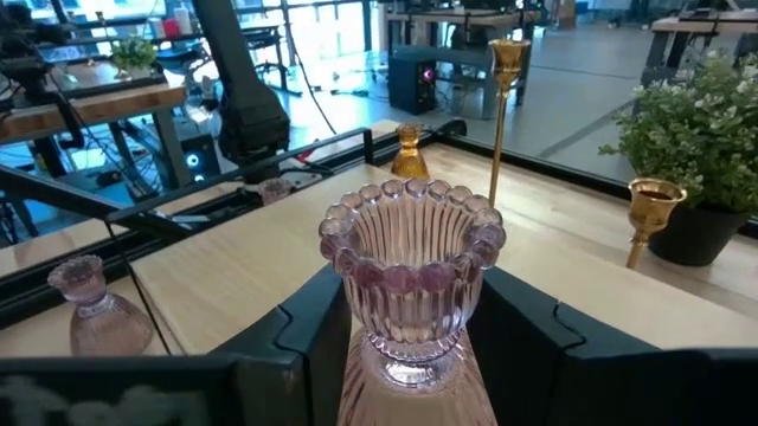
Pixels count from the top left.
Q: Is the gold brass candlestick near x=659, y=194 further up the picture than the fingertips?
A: Yes.
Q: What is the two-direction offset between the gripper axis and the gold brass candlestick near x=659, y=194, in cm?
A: Right by 18.4 centimetres, down by 2.7 centimetres.
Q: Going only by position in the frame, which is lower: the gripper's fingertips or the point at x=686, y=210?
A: The gripper's fingertips.
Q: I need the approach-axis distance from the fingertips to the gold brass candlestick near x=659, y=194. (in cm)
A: 15.5 centimetres.
